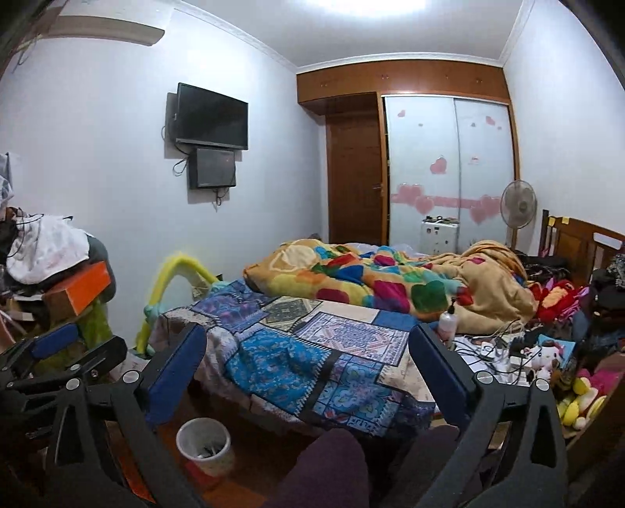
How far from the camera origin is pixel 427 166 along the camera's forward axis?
2123 mm

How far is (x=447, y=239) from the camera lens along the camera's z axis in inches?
73.91

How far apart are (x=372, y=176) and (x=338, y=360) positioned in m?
2.869

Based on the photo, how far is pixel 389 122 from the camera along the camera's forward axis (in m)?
2.168

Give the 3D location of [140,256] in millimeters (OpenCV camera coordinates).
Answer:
(-964, -14, 1173)

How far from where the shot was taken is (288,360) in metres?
0.616

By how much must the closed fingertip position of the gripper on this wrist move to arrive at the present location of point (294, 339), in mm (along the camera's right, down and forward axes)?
(-33, 200, 550)

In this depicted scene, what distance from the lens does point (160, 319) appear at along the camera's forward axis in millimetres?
766

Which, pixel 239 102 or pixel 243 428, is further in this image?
pixel 239 102

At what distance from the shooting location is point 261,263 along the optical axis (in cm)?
123.6

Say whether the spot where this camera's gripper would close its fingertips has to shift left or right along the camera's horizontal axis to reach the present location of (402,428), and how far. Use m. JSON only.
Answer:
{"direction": "right", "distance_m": 0.223}

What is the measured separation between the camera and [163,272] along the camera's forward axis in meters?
1.311

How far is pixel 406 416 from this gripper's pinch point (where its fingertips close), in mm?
500

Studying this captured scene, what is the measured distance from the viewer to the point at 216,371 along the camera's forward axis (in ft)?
2.056

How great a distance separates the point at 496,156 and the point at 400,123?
1110mm

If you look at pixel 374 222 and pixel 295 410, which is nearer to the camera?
pixel 295 410

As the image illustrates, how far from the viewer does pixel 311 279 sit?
1029 millimetres

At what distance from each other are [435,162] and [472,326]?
1.971 metres

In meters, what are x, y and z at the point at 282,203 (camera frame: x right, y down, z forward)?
(-0.246, -0.594, 2.523)

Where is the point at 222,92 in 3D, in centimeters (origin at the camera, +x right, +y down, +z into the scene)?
(-66.2, -133.1, 150.7)

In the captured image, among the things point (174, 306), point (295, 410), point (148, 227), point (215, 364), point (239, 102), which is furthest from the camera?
point (239, 102)

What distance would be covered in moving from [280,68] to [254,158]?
127.6 cm

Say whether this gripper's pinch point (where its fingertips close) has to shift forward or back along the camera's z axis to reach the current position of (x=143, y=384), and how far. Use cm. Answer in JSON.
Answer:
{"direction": "back", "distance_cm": 5.5}

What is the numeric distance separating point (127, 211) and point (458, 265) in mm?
1720

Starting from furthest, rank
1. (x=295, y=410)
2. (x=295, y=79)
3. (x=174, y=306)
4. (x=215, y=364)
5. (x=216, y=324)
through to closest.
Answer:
(x=295, y=79) → (x=174, y=306) → (x=216, y=324) → (x=215, y=364) → (x=295, y=410)

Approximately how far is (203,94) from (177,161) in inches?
20.36

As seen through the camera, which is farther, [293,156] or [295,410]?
[293,156]
